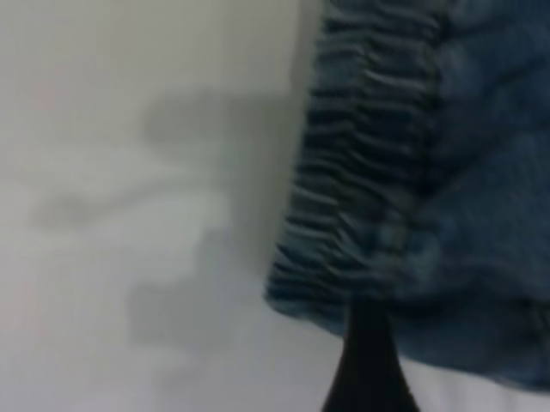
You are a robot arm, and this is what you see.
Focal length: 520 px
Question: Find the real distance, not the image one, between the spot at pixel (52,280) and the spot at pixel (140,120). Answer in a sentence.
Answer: In the real scene, the spot at pixel (52,280) and the spot at pixel (140,120) are separated by 7.9 cm, point to point.

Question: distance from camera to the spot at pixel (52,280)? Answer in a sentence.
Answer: From where the picture was taken, the spot at pixel (52,280) is about 22.7 cm away.

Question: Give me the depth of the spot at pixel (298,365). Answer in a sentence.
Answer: In this image, the depth of the spot at pixel (298,365) is roughly 22.5 cm.

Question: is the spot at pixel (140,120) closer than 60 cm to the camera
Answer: Yep.

